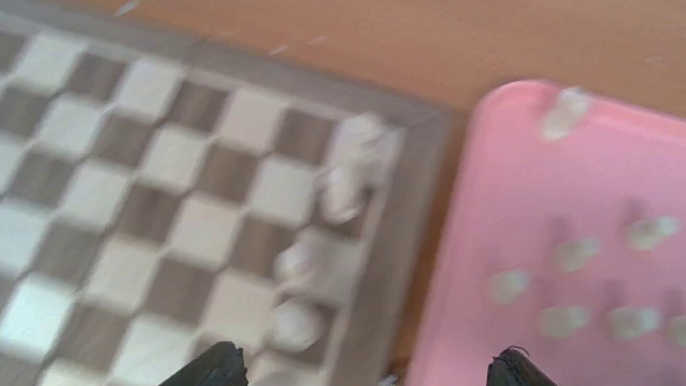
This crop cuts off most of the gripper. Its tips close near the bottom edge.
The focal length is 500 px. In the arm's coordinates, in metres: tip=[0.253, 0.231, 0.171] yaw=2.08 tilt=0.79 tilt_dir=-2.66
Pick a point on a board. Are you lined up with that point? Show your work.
Board: at (240, 309)
Spot straight below the gripper: (365, 377)
Gap right in the image ≈ -0.058 m
Gap up in the image ≈ 0.029 m
Image right, in the arm's axes = (cos(yaw), sin(yaw)) = (cos(2.08), sin(2.08)) = (-0.487, 0.873)
Image up, in the arm's axes = (-sin(yaw), cos(yaw)) = (-0.873, -0.487)
Move = gap right · image right + gap up · image up = -0.058 · (-0.487, 0.873) + 0.029 · (-0.873, -0.487) = (0.003, -0.065) m
New position = tip + move = (0.253, 0.231) + (0.003, -0.065) = (0.256, 0.166) m
Length of the move = √(0.003² + (-0.065)²) = 0.065 m
Lined up (within 0.02 m)? 0.065 ≥ 0.02, so no
